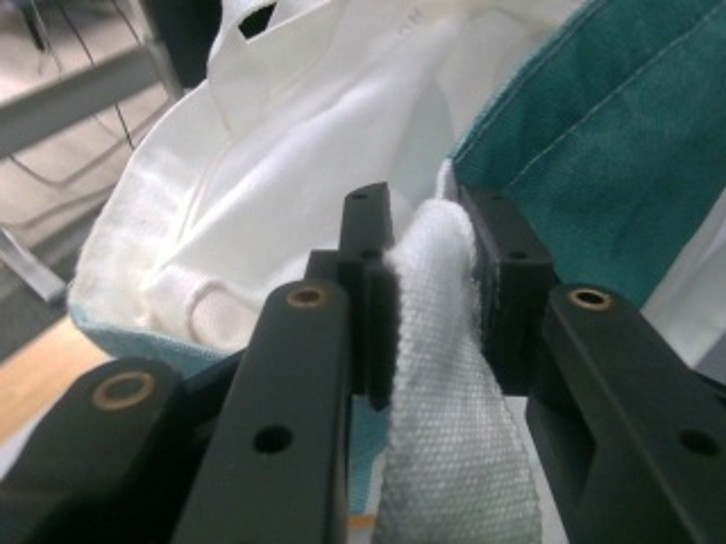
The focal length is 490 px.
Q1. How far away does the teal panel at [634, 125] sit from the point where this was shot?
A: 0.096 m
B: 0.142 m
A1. B

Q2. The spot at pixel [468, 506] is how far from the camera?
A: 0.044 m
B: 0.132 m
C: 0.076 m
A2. C

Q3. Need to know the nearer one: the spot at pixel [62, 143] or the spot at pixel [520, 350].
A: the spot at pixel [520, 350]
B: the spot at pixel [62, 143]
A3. A

